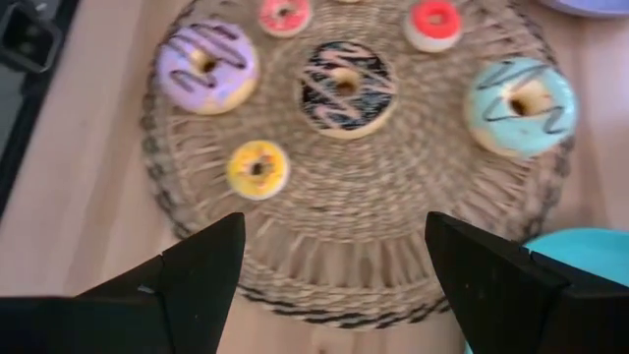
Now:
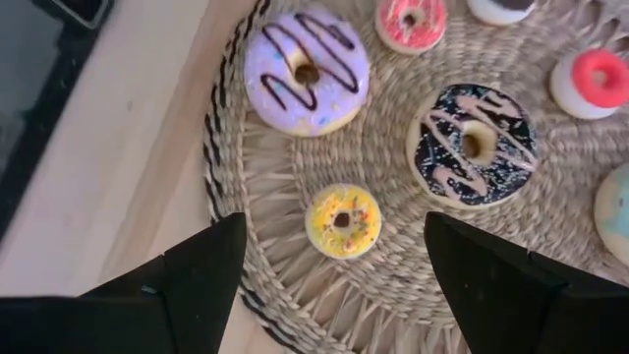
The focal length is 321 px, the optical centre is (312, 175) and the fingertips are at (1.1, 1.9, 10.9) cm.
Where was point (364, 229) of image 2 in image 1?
[271, 169]
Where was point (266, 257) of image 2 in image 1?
[204, 214]
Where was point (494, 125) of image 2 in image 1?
[354, 66]
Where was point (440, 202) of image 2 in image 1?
[333, 137]
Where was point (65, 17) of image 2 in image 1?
[25, 69]
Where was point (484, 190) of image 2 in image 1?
[356, 115]
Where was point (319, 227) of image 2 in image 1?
[235, 175]
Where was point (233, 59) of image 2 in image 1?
[156, 72]
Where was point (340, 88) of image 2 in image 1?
[230, 67]
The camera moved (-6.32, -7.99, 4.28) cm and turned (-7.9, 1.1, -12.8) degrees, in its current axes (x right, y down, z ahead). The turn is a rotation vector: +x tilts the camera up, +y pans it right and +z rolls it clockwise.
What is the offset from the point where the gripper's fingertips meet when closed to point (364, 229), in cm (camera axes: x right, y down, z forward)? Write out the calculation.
Match in image 1: (271, 169)
Lens distortion: small
With the camera's turn undone = (271, 169) rotated by (7.9, -1.1, 12.8) degrees = (272, 115)
Shift in y = 115 - 229 = -114 px
Pixels from centre = 115 - 175 = -60 px
Depth = (focal length × move down - pixels from centre × move ahead) / shift = (321 × (-7.99) - (-60) × 4.28) / (-114) = (-2564.79 - (-256.8)) / (-114) = -2307.99 / (-114) = 20.2 cm
Right of the camera = (x - centre x) × depth / focal length = (364 - 312) × 20.2 / 321 = 3.3 cm
Down from the camera = (y - centre y) × depth / focal length = (229 - 175) × 20.2 / 321 = 3.4 cm
Offset = (right, down, depth) - fingertips = (3.3, 3.4, 20.2) - (1.1, 1.9, 10.9) = (2.2, 1.5, 9.3) cm
Between the fingers? no
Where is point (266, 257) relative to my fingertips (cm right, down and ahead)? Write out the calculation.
Match in image 1: (204, 214)
Lens distortion: small
With the camera's turn undone = (204, 214) rotated by (7.9, -1.1, 12.8) degrees = (196, 144)
Shift in y = 144 - 257 = -113 px
Pixels from centre = 144 - 175 = -31 px
Depth = (focal length × move down - pixels from centre × move ahead) / shift = (321 × (-7.99) - (-31) × 4.28) / (-113) = (-2564.79 - (-132.68)) / (-113) = -2432.11 / (-113) = 21.5 cm
Right of the camera = (x - centre x) × depth / focal length = (266 - 312) × 21.5 / 321 = -3.1 cm
Down from the camera = (y - centre y) × depth / focal length = (257 - 175) × 21.5 / 321 = 5.5 cm
Offset = (right, down, depth) - fingertips = (-3.1, 5.5, 21.5) - (1.1, 1.9, 10.9) = (-4.2, 3.6, 10.6) cm
Between the fingers? no
